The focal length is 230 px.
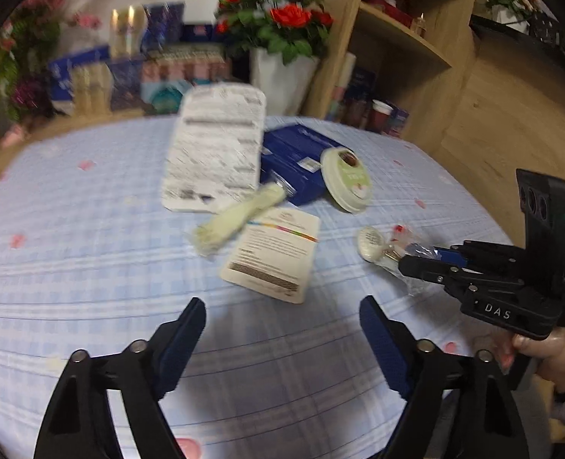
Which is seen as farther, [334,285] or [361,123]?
[361,123]

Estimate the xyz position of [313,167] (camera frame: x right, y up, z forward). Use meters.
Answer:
(0.039, 0.076, 0.279)

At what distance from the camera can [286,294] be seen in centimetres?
17.6

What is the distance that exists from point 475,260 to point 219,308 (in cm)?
23.2

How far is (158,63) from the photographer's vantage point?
346 mm

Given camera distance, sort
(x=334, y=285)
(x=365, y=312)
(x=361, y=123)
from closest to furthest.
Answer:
(x=365, y=312) < (x=334, y=285) < (x=361, y=123)

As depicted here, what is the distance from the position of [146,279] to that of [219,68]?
0.445 metres

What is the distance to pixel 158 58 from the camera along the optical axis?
429 mm

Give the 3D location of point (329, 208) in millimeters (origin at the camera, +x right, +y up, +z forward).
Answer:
(60, 26, 289)

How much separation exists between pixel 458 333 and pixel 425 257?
11.7cm

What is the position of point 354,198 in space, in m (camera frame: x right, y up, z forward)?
(0.086, 0.037, 0.269)

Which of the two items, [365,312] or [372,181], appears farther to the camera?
[372,181]

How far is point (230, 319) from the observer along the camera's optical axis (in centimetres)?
16.4

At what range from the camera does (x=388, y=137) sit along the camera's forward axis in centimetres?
64.1

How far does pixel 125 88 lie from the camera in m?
0.447

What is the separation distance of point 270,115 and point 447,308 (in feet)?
1.810

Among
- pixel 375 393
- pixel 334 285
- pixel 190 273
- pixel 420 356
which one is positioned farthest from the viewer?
pixel 334 285

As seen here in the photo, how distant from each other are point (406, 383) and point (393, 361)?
13 mm

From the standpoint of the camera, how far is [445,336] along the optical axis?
0.609 ft

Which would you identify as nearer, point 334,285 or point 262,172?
point 334,285

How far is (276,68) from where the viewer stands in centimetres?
44.0

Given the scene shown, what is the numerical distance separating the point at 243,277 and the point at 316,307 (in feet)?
0.217

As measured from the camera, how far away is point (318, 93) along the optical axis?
1.724 feet
